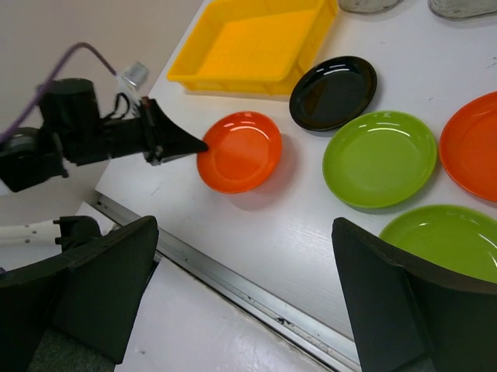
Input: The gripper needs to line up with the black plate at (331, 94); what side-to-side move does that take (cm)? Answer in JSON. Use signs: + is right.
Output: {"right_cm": 13.4}
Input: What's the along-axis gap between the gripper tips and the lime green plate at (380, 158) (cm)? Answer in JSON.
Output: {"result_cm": 22.4}
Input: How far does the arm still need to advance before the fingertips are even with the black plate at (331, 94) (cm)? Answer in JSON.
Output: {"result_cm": 36.9}
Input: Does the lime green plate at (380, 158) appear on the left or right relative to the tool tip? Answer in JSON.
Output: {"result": "right"}
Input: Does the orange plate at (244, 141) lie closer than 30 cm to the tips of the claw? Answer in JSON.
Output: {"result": false}
